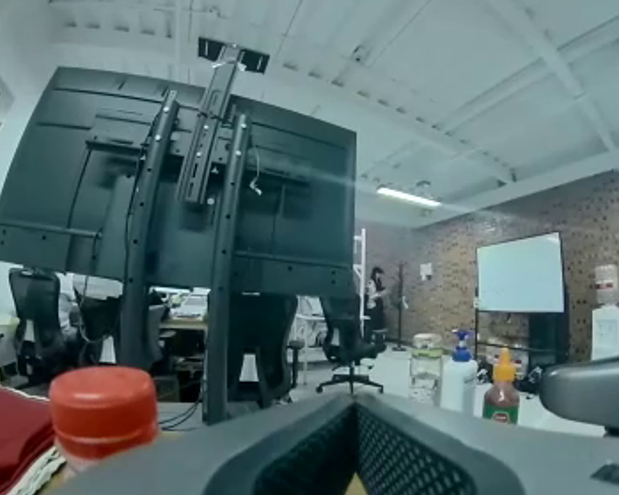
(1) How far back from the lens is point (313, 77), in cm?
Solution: The depth is 249.5 centimetres.
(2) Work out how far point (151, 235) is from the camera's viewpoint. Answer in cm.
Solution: It's about 77.2 centimetres away.
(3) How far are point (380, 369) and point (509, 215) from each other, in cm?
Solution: Straight line: 326.3 centimetres.
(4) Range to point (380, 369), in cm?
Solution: Maybe 355.1 centimetres.
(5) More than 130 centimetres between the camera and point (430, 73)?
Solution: yes
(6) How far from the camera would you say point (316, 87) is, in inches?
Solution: Looks like 98.7 inches.
